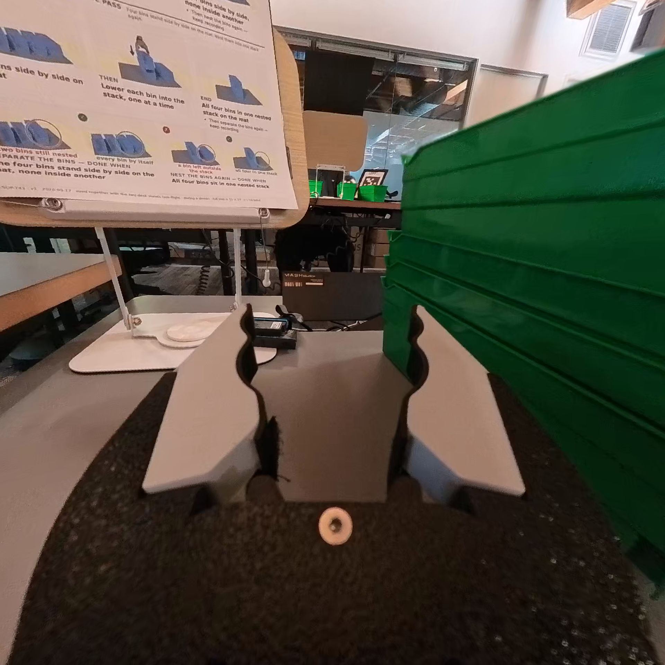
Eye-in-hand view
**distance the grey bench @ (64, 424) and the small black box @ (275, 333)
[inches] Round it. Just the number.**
9

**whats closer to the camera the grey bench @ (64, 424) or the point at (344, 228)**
grey bench @ (64, 424)

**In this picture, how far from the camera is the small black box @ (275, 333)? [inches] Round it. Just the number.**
15

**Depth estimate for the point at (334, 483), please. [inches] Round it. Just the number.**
8

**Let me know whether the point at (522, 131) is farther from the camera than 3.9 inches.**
Yes

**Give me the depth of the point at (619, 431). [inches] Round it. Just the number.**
5

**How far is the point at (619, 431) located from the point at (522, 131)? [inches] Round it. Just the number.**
7

